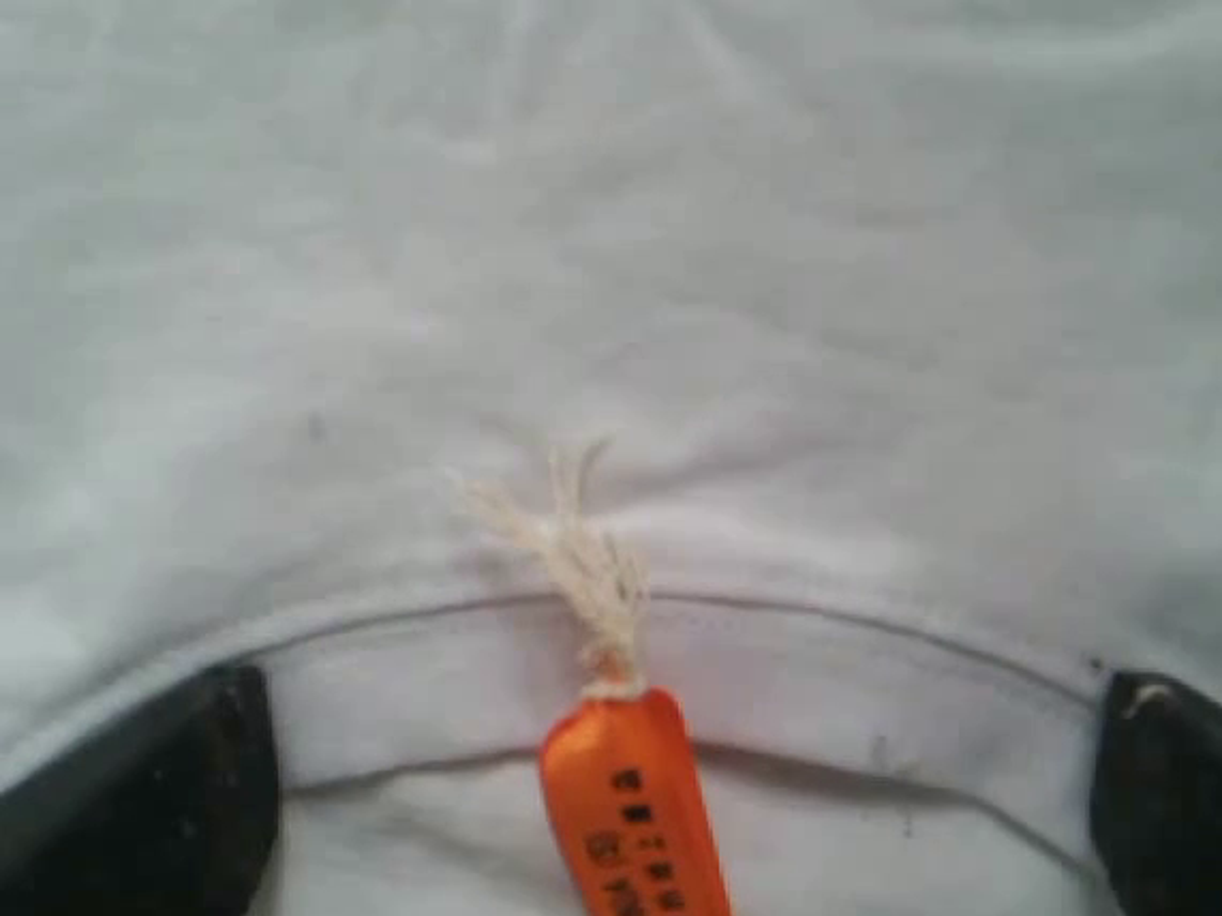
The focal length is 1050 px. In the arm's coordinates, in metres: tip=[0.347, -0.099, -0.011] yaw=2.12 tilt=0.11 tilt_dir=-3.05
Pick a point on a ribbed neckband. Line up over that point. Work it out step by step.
Ribbed neckband: at (854, 683)
Spot straight below the gripper: (695, 747)
Gap right in the image: about 0.018 m
Gap up in the image: about 0.007 m
Image right, in the arm's axes = (cos(yaw), sin(yaw)) = (cos(2.12), sin(2.12)) = (-0.522, 0.853)
Image up, in the arm's axes = (-sin(yaw), cos(yaw)) = (-0.853, -0.522)
Move = gap right * image right + gap up * image up = 0.018 * (-0.522, 0.853) + 0.007 * (-0.853, -0.522) = (-0.015, 0.012) m
Target = tip + move = (0.347, -0.099) + (-0.015, 0.012) = (0.332, -0.087) m
Length of the move = sqrt((-0.015)^2 + 0.012^2) = 0.019 m
Already lined up (within 0.02 m)? 0.019 < 0.02, so yes
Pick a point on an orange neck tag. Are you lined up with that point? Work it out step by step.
Orange neck tag: at (640, 846)
Spot straight below the gripper: (695, 747)
Gap right in the image: about -0.007 m
Gap up in the image: about 0.000 m
Image right, in the arm's axes = (cos(yaw), sin(yaw)) = (cos(2.12), sin(2.12)) = (-0.522, 0.853)
Image up, in the arm's axes = (-sin(yaw), cos(yaw)) = (-0.853, -0.522)
Move = gap right * image right + gap up * image up = -0.007 * (-0.522, 0.853) + 0.000 * (-0.853, -0.522) = (0.004, -0.006) m
Target = tip + move = (0.347, -0.099) + (0.004, -0.006) = (0.351, -0.105) m
Length of the move = sqrt(0.004^2 + (-0.006)^2) = 0.007 m
Lined up (within 0.02 m)? 0.007 < 0.02, so yes
